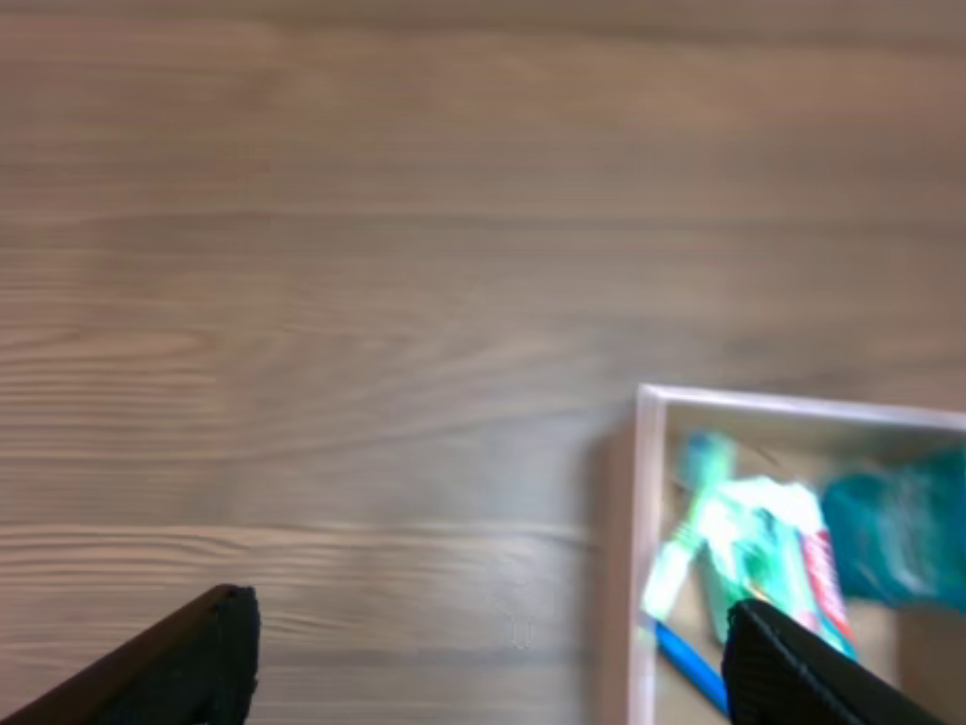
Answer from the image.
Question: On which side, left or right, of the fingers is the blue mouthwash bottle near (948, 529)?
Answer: right

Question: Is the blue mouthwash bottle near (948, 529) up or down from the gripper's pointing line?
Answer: down

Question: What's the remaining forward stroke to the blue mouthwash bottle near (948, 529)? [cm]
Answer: 18 cm

